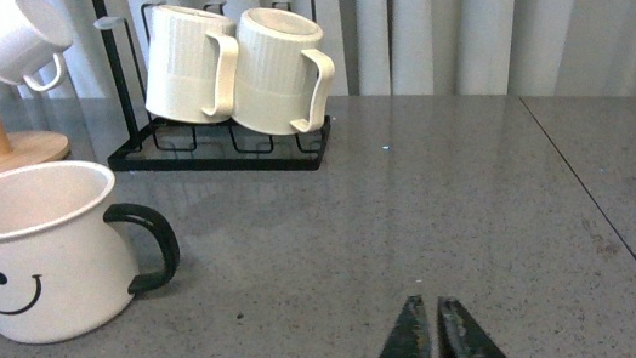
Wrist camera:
**Question:** my fingertips and the cup near (62, 271), less than 50 centimeters apart?
[A] No
[B] Yes
**Answer:** B

